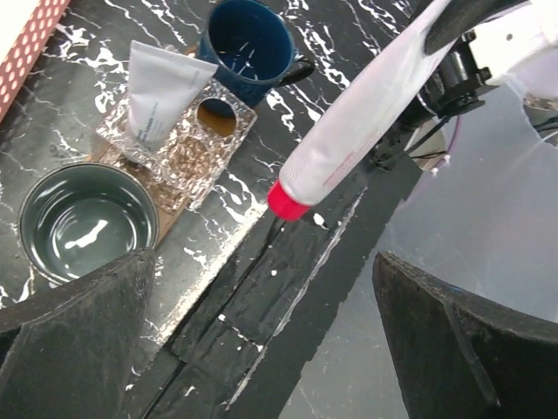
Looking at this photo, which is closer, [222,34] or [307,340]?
[222,34]

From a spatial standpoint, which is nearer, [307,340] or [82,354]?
[82,354]

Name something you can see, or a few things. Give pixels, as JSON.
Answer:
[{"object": "clear box", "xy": [197, 153]}]

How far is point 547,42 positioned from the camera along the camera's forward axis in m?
0.377

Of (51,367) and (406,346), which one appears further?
(406,346)

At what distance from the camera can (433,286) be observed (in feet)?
0.335

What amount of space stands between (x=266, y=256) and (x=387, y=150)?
9.25 inches

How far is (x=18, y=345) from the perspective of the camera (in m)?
0.068

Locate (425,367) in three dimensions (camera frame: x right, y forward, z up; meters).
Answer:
(0.039, 0.101, -0.043)

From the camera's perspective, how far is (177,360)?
37.2 centimetres

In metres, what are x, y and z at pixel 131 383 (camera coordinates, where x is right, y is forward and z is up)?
(-0.139, 0.346, -0.163)

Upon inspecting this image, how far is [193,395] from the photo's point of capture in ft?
1.216

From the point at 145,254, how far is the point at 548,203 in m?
0.771

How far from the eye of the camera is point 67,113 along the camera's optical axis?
1.210 ft

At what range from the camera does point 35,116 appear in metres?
0.356

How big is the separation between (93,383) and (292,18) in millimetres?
527

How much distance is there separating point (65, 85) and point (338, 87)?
34.1 centimetres

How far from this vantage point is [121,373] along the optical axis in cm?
11.6
